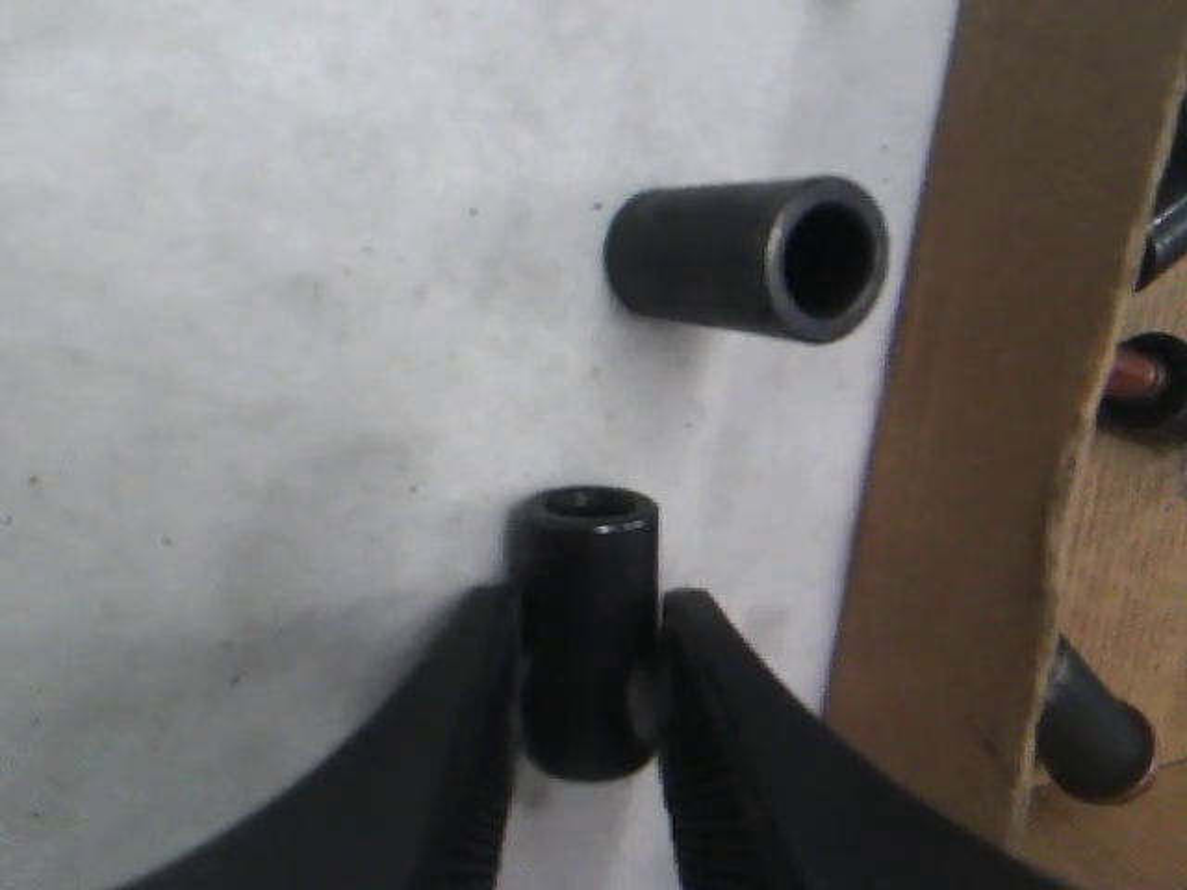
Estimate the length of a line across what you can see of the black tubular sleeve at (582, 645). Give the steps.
Actual size ≈ 3.6 cm
Edge pixels: (582, 486), (582, 781)
Size in pixels = 781 - 486 = 295 px
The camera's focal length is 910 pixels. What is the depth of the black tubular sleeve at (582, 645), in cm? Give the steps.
Distance from the camera = focal length * actual size / size in pixels = 910 * 3.6 / 295 = 11.1 cm
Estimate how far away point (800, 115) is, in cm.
12.7
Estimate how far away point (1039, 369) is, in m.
0.119
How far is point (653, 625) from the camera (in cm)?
11.3
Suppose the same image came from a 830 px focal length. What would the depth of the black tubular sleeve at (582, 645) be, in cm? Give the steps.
Distance from the camera = focal length * actual size / size in pixels = 830 * 3.6 / 295 = 10.1 cm
